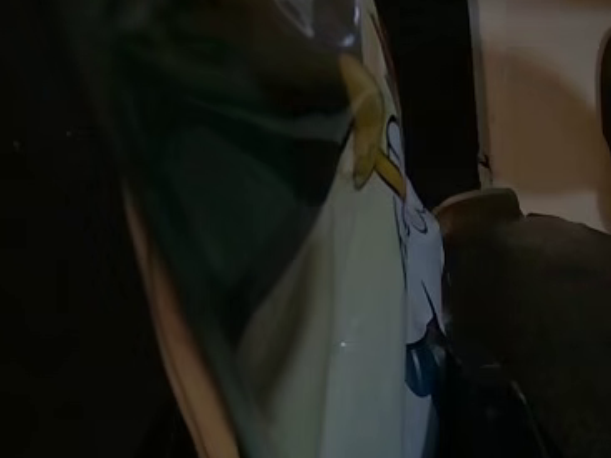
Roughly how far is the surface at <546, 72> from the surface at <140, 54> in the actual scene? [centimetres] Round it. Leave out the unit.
55

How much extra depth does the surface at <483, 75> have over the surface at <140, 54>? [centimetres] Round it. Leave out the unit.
50

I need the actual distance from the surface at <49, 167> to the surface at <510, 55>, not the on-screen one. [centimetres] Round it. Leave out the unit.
38

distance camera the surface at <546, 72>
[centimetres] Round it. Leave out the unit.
56

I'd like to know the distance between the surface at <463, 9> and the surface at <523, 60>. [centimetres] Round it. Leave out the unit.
8

